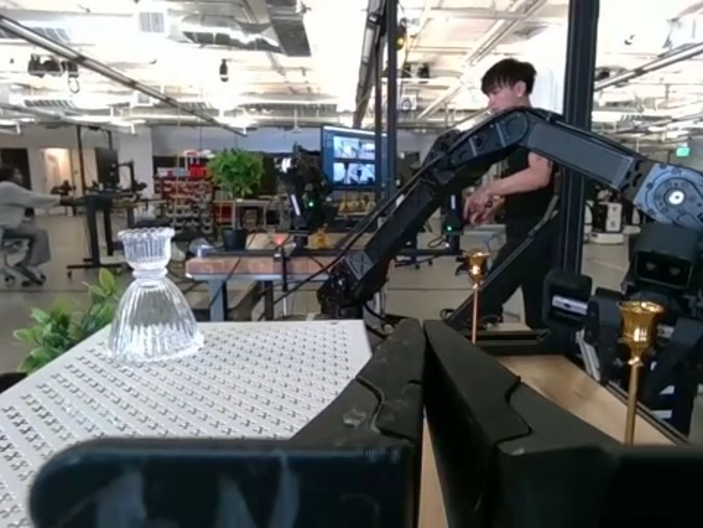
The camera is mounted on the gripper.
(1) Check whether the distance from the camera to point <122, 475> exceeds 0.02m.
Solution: Yes.
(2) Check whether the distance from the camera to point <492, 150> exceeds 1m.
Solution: No.
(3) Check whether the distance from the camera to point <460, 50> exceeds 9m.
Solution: No.
